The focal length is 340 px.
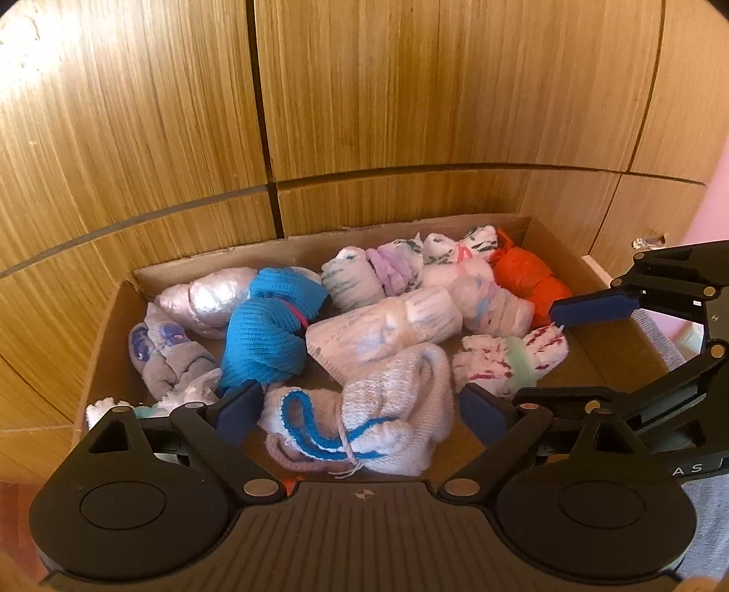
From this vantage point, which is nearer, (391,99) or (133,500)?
(133,500)

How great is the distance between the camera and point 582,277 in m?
0.20

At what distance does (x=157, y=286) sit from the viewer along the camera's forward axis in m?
0.20

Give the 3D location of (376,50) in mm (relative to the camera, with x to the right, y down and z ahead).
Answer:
(4, -132, 141)

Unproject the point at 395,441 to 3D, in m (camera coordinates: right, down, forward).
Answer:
(0.010, 0.051, 0.122)

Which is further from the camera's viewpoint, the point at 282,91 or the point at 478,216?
the point at 478,216

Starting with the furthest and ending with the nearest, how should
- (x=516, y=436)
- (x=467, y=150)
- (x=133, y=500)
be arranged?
(x=467, y=150) → (x=516, y=436) → (x=133, y=500)

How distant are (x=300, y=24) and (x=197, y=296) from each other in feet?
0.53

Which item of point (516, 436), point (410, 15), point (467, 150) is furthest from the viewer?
point (467, 150)

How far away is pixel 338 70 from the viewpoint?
0.15 m

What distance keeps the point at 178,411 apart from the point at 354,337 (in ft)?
0.30

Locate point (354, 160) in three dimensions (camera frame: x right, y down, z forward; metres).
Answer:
(-0.008, -0.084, 0.187)

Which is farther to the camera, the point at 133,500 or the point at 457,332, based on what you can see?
the point at 457,332

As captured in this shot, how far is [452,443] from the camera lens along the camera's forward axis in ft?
0.52

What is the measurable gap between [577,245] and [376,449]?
304mm

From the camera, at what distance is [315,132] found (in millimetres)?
168

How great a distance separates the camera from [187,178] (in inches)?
6.43

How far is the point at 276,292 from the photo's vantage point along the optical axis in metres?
0.17

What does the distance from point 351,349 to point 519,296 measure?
0.394ft

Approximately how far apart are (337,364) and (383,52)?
0.526 ft

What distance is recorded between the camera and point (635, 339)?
0.16m

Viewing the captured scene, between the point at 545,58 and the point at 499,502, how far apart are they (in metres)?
0.24

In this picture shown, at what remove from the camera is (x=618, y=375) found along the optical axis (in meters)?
0.17
